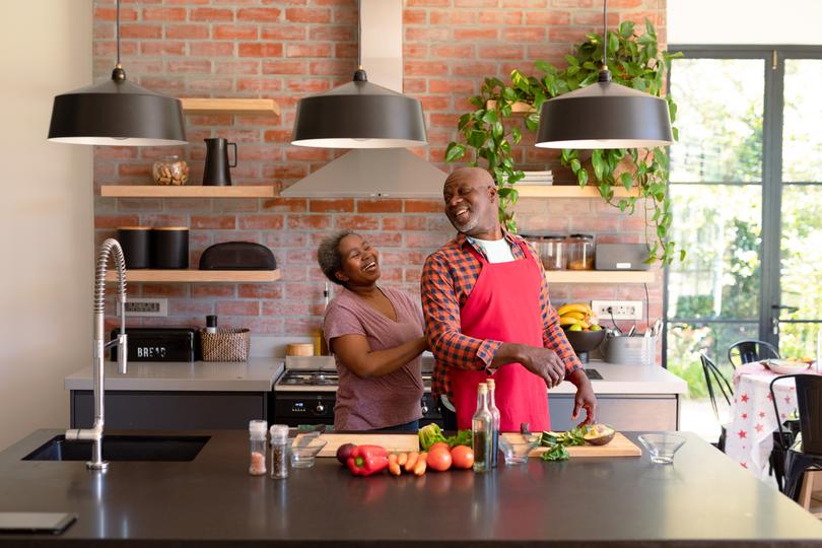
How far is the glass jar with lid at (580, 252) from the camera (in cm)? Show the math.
Edges: (580, 234), (580, 270)
Physical size ≈ 17.6 cm
Apparent size = 270 - 234 = 36 px
Focal length ≈ 960 px
Distance from the camera = focal length * physical size / apparent size = 960 * 17.6 / 36 = 469.3 cm
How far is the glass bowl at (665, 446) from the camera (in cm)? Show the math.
Edges: (638, 440), (686, 440)
Physical size ≈ 13.0 cm
Apparent size = 686 - 638 = 48 px
Distance from the camera = focal length * physical size / apparent size = 960 * 13.0 / 48 = 260.0 cm
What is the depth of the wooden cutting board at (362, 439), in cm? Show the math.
Edges: (323, 445), (419, 444)
Physical size ≈ 27.2 cm
Apparent size = sqrt((419 - 323)^2 + (445 - 444)^2) = 96 px
Distance from the camera = focal length * physical size / apparent size = 960 * 27.2 / 96 = 272.0 cm
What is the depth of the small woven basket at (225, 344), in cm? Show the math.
Edges: (200, 344), (249, 344)
Physical size ≈ 23.3 cm
Apparent size = 249 - 200 = 49 px
Distance from the camera = focal length * physical size / apparent size = 960 * 23.3 / 49 = 456.5 cm
